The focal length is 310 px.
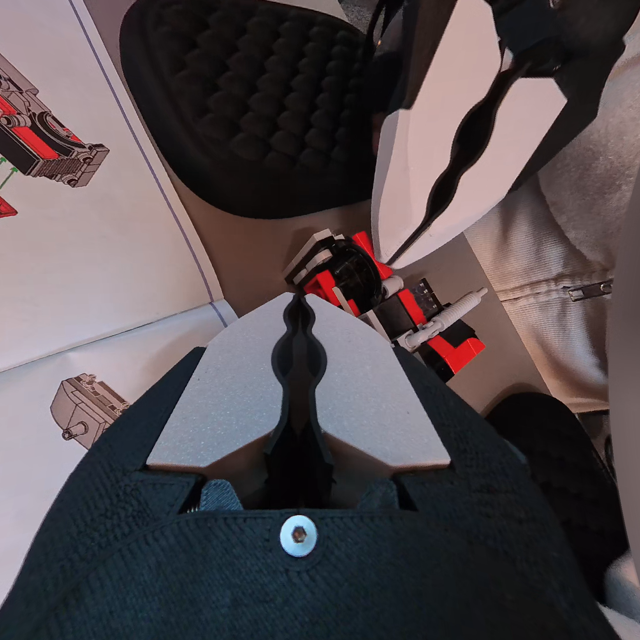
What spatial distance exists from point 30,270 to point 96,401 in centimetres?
5.2

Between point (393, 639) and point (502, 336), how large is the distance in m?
0.230

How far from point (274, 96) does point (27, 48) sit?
106 millimetres

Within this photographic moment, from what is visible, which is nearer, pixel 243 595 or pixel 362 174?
pixel 243 595

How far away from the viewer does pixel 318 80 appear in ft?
0.597

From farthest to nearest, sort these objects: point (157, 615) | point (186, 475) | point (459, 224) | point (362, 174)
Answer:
point (362, 174) > point (459, 224) > point (186, 475) > point (157, 615)

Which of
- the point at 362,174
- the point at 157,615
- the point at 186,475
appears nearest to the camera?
the point at 157,615

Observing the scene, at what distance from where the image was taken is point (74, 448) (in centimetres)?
9.8

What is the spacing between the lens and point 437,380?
0.280 ft

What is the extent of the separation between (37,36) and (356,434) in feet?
0.673

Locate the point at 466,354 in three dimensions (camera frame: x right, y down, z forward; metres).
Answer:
(0.062, 0.015, 0.137)

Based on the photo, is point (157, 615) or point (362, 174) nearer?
point (157, 615)

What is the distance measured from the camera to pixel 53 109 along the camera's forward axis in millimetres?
124

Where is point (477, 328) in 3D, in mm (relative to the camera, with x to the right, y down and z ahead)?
(108, 6, 222)

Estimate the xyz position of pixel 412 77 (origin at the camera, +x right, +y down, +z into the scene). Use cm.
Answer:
(3.1, -8.3, 10.9)

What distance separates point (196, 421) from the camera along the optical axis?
0.071 meters

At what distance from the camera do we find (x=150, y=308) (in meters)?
0.122

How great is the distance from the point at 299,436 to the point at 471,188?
0.413ft

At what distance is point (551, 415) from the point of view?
203 millimetres

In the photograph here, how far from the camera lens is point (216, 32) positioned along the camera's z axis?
15.3cm

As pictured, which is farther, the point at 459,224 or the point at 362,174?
the point at 362,174

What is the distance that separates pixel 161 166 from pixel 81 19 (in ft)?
0.264

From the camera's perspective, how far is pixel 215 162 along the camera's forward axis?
137mm
